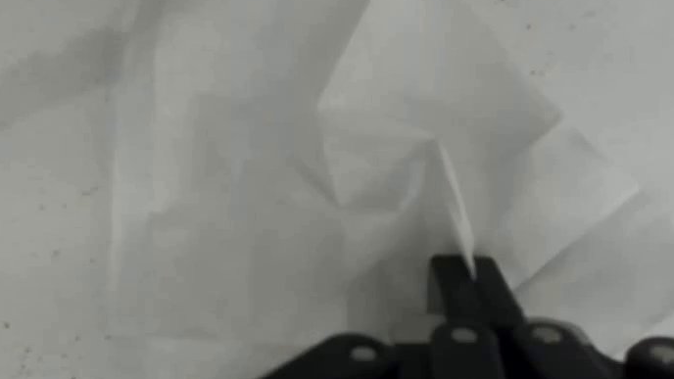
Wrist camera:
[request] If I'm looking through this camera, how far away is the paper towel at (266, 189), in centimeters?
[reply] Around 17.8 centimeters.
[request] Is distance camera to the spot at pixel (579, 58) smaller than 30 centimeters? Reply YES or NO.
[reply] YES.
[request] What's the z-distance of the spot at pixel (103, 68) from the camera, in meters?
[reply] Around 0.179 meters.
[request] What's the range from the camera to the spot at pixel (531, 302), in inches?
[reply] Around 6.6 inches.
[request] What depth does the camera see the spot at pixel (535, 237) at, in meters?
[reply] Around 0.168 meters.
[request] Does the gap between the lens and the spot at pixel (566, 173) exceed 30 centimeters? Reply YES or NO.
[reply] NO.
